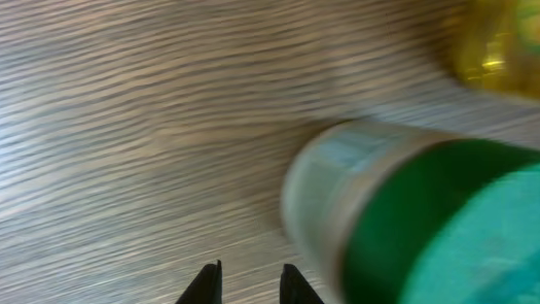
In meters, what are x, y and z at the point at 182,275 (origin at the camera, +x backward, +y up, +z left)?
(-0.142, -0.054, 0.038)

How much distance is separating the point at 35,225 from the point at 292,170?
0.345 ft

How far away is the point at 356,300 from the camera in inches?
3.34

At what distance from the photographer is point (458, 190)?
0.075m

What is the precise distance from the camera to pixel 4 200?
0.120 metres

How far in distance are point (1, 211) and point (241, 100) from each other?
4.03 inches

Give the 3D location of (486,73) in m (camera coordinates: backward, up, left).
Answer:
(-0.145, 0.033, -0.090)

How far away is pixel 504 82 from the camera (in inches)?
5.49

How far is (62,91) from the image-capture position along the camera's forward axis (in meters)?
0.119

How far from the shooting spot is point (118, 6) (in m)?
0.119

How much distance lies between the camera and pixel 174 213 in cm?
13.7

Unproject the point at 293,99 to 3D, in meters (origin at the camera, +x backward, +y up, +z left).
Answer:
(-0.140, 0.022, -0.010)

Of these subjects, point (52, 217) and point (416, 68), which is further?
point (416, 68)

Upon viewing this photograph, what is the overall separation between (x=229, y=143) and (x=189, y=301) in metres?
0.077

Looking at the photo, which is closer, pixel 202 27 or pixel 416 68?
pixel 202 27

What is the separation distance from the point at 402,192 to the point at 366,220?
0.011m

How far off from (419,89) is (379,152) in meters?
0.067

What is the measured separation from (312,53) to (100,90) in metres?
0.085

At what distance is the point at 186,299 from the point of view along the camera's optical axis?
69 millimetres

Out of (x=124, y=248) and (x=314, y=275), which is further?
(x=314, y=275)

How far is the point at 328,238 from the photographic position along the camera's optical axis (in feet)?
0.328
